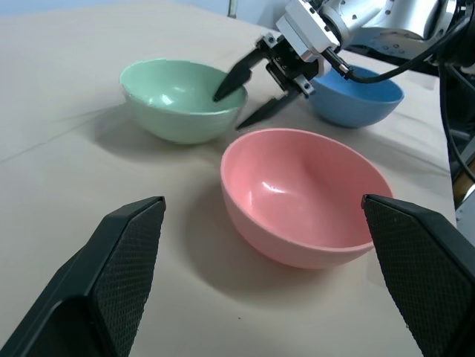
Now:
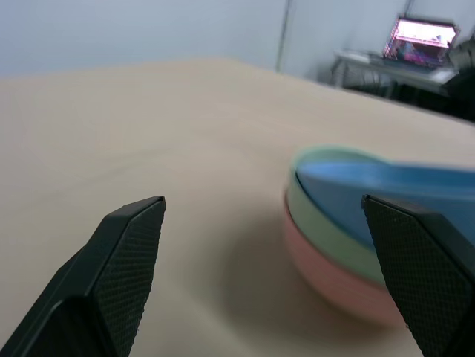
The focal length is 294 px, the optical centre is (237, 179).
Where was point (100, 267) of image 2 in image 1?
on the gripper
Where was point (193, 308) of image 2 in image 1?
hidden
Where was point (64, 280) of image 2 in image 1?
on the gripper
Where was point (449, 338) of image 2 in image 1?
on the gripper
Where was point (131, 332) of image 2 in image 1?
on the gripper
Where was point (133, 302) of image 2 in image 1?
on the gripper
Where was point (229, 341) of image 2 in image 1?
[168, 318]
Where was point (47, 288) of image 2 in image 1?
on the gripper
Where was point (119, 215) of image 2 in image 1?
on the gripper
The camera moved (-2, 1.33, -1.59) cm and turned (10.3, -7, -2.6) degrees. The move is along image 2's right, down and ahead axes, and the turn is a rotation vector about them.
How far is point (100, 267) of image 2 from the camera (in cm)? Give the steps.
In image 1: it moves with the camera, so can't triangulate
Depth ≈ 6.0 cm
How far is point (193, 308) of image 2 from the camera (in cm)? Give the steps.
In image 1: hidden, so can't triangulate
Depth ≈ 18.9 cm
